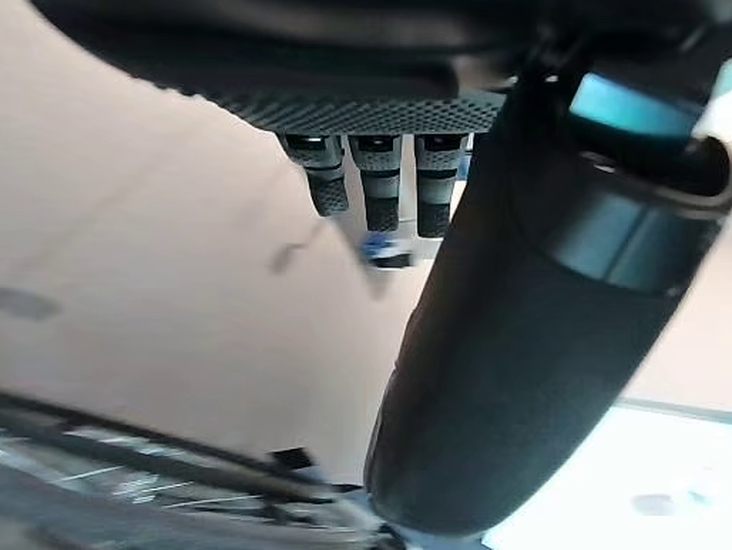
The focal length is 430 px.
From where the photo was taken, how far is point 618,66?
4.5cm

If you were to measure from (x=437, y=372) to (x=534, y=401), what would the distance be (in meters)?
0.015

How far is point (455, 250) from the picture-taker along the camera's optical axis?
0.062 meters

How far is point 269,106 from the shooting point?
0.230 ft

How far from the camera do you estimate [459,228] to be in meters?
0.062

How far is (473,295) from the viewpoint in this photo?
2.27 inches

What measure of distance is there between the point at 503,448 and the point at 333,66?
6.1cm

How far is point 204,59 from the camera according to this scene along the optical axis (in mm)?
59

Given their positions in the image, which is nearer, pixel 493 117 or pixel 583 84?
pixel 583 84

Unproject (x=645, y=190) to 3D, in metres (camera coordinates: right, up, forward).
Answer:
(0.032, 0.010, 0.046)

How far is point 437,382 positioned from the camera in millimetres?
66

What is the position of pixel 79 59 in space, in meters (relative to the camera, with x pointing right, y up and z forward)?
(-0.277, 0.211, 0.464)

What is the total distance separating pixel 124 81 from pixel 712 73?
0.595 meters

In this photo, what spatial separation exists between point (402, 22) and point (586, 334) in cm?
4.5

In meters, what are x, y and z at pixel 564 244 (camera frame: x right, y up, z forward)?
(0.023, 0.004, 0.048)

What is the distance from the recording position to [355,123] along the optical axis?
0.255 ft

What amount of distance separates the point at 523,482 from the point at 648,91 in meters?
0.061

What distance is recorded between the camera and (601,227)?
4.6cm

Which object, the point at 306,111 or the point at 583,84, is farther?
the point at 306,111

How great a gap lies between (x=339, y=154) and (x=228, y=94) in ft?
0.294
